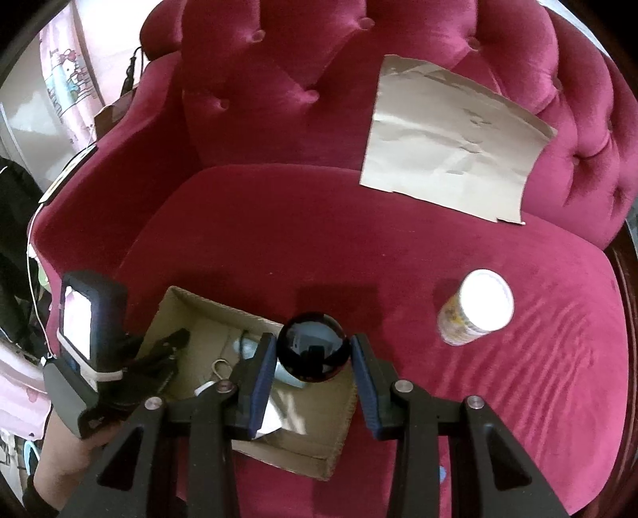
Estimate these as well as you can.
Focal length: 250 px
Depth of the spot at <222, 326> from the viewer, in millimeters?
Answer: 272 millimeters.
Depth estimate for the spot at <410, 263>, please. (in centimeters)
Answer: 30.0 centimeters.
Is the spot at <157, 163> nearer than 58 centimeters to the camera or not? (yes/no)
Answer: Yes.
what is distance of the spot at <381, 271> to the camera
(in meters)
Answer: 0.297 meters.
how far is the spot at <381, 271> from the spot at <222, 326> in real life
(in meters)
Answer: 0.204 meters.
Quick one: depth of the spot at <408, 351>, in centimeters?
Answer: 24.7 centimeters.
